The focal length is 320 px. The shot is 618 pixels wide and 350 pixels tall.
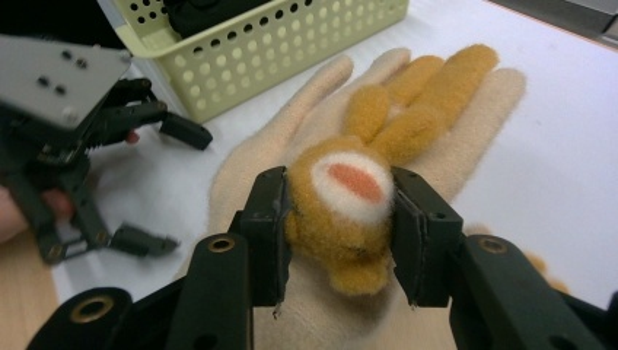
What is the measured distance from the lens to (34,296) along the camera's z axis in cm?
22.1

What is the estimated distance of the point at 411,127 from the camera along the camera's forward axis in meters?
0.10

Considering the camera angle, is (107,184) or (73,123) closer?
(73,123)

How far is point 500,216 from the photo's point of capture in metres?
0.22

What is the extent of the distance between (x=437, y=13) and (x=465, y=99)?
300mm

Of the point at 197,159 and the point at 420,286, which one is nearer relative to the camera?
the point at 420,286

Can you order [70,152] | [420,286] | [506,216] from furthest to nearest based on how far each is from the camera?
1. [506,216]
2. [70,152]
3. [420,286]

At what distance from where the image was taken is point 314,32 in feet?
0.97

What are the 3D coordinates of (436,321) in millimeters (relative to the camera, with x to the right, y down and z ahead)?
(77, 87, 187)

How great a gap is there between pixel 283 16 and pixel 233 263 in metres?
0.26

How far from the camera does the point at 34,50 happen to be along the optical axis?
6.19 inches

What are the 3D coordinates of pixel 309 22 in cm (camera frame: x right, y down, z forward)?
(0.2, -13.9, 28.6)

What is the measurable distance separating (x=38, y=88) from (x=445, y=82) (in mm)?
188

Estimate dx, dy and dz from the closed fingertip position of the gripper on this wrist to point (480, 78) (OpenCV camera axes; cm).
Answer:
(5.8, -4.6, 1.0)

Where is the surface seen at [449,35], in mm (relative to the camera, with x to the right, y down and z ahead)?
(150, -148, 333)

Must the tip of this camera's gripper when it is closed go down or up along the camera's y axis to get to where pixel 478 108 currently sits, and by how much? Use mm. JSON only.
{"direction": "up", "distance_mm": 32}

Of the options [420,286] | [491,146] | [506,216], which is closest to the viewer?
[420,286]

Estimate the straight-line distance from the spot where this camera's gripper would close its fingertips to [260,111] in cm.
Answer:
20.9

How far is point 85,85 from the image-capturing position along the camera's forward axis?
0.17 metres

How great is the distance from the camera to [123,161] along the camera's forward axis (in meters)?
0.28

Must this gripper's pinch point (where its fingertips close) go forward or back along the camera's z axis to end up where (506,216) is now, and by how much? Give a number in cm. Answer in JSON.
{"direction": "forward", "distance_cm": 10.5}

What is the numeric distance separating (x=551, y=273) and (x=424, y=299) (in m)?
0.17

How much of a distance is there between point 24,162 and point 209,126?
14.3cm

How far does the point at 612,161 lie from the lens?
0.23 meters

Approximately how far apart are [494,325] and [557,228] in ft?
0.69

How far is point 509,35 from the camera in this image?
324 mm
